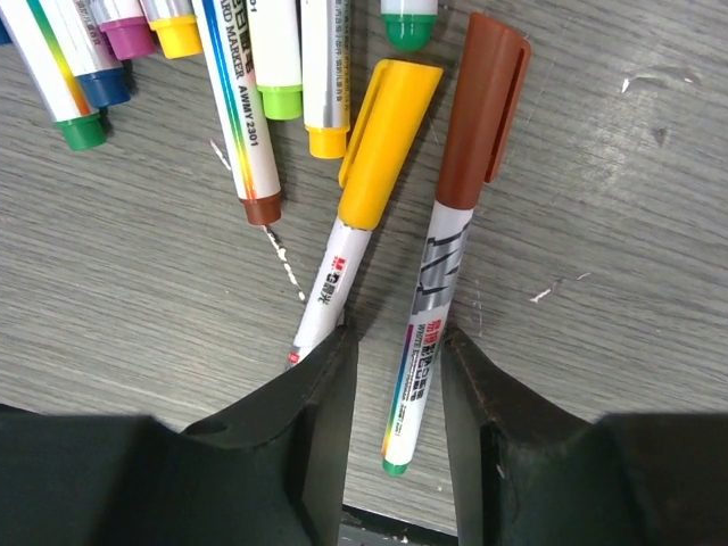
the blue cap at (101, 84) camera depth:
11 cm
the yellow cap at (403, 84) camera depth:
11 cm
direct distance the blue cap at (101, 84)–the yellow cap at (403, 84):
7 cm
